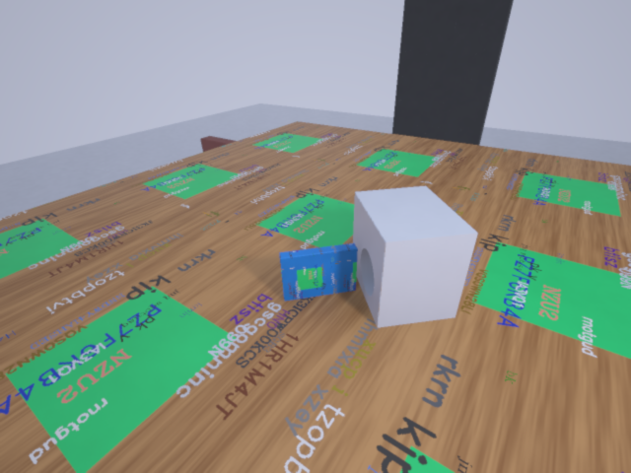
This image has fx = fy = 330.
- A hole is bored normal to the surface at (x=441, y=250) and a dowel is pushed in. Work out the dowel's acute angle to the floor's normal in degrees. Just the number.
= 90
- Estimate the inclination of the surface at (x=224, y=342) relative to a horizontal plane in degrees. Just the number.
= 0
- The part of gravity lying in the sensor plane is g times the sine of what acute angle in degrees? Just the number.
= 59
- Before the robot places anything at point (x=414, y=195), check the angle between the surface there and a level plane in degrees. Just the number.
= 0
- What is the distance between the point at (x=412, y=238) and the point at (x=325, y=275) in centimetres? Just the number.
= 9
